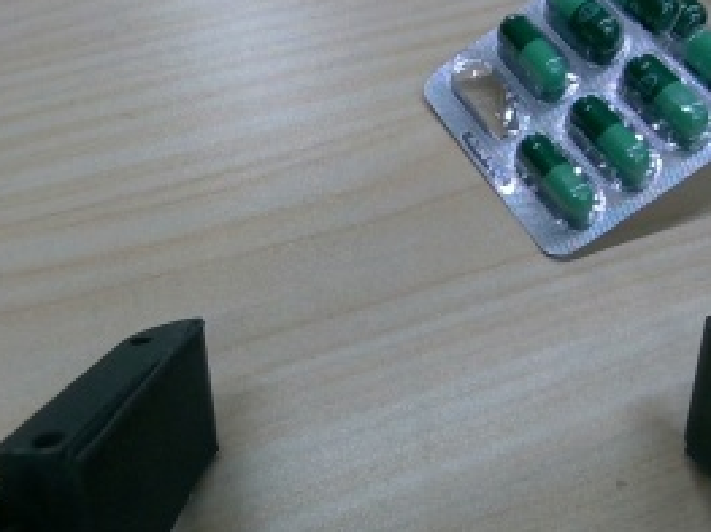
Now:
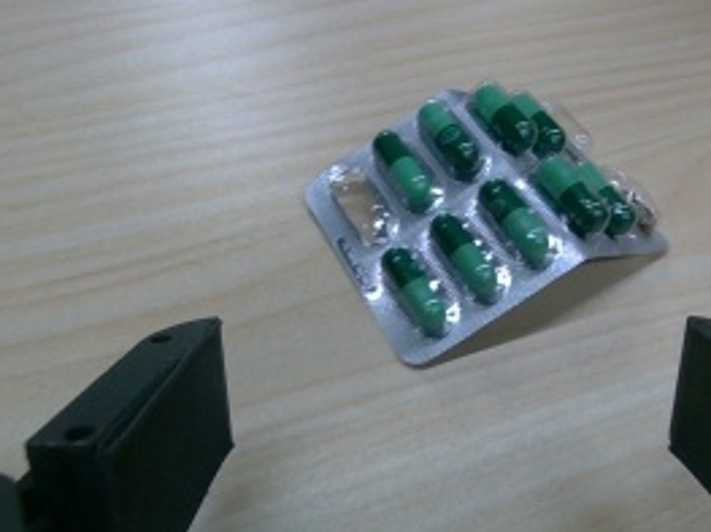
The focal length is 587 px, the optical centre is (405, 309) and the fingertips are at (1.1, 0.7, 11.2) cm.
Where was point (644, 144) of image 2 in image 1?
out of view
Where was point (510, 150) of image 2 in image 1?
[650, 29]
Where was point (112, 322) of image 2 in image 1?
[241, 222]
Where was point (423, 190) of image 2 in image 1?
[559, 73]
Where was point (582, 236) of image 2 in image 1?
out of view
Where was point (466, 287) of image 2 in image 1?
[613, 172]
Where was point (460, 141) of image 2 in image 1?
[601, 17]
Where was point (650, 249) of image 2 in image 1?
out of view
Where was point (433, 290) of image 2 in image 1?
[578, 176]
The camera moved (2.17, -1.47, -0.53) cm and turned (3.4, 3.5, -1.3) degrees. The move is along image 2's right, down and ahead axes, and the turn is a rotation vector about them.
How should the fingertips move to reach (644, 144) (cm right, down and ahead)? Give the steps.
Match in image 1: out of view, so can't triangulate
Depth by eye ≈ 17.0 cm
Right of the camera = (x - centre x) × depth / focal length = (644 - 405) × 17.0 / 587 = 6.9 cm
Down from the camera = (y - centre y) × depth / focal length = (144 - 309) × 17.0 / 587 = -4.8 cm
Offset = (right, down, depth) - fingertips = (6.9, -4.8, 17.0) - (1.1, 0.7, 11.2) = (5.8, -5.5, 5.8) cm
Between the fingers? no
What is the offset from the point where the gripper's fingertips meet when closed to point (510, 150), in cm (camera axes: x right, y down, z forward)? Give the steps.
Match in image 1: (650, 29)
Lens distortion: small
Without the rotation = (650, 29) rotated by (-3.4, -3.5, 1.3) degrees = (609, 81)
Disparity in x = 609 - 510 = 99 px
Pixels from centre = 609 - 405 = 204 px
Depth = (focal length × move right - pixels from centre × move ahead) / disparity = (587 × 2.17 - 204 × (-0.53)) / 99 = (1273.79 - (-108.12)) / 99 = 1381.91 / 99 = 14.0 cm
Right of the camera = (x - centre x) × depth / focal length = (510 - 405) × 14.0 / 587 = 2.5 cm
Down from the camera = (y - centre y) × depth / focal length = (150 - 309) × 14.0 / 587 = -3.8 cm
Offset = (right, down, depth) - fingertips = (2.5, -3.8, 14.0) - (1.1, 0.7, 11.2) = (1.4, -4.5, 2.8) cm
Between the fingers? no
